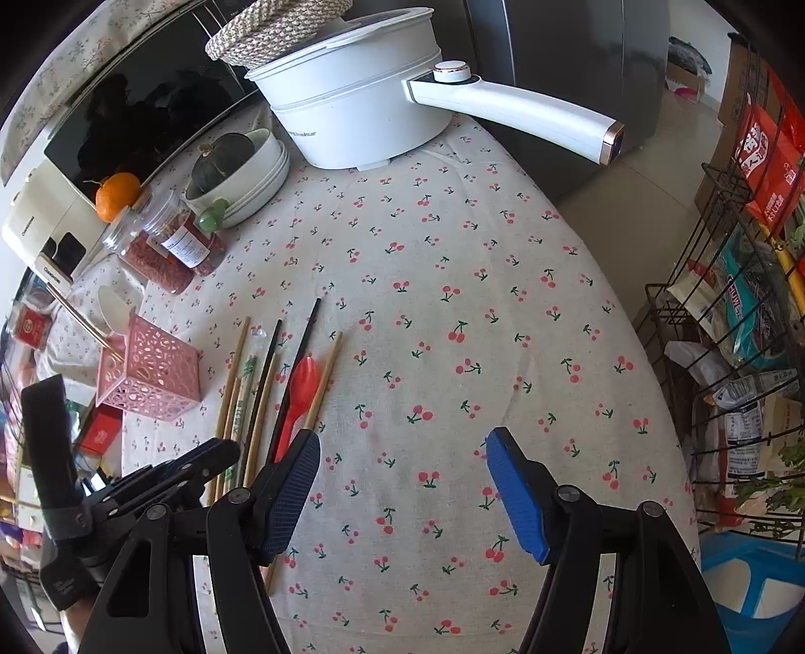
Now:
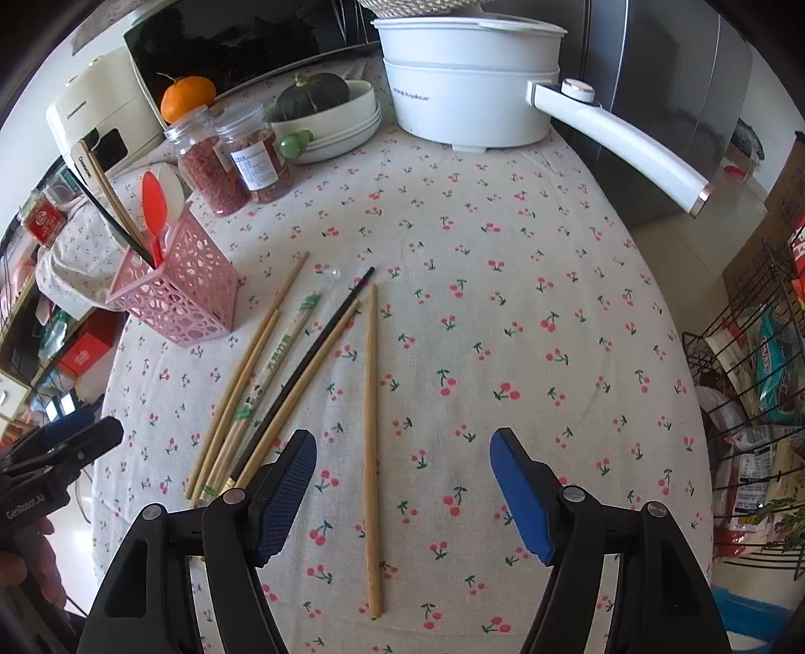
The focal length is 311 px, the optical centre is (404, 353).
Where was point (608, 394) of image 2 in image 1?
[529, 394]
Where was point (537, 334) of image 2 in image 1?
[445, 349]
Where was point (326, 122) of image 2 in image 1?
[236, 185]
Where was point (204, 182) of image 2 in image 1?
[150, 272]
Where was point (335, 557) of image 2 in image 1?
[306, 576]
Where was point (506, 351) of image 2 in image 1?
[416, 374]
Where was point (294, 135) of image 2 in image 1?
[209, 209]
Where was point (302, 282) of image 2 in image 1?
[243, 347]
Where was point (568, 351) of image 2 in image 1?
[480, 359]
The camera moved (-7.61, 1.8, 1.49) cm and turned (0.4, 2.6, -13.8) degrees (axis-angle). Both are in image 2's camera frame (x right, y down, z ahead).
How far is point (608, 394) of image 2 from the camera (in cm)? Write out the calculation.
In image 1: (529, 394)
Lens distortion: too large to triangulate
Estimated depth ≈ 18.1 cm
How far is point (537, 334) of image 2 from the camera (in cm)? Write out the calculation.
In image 1: (445, 349)
Lens distortion: too large to triangulate
Estimated depth ≈ 20.8 cm
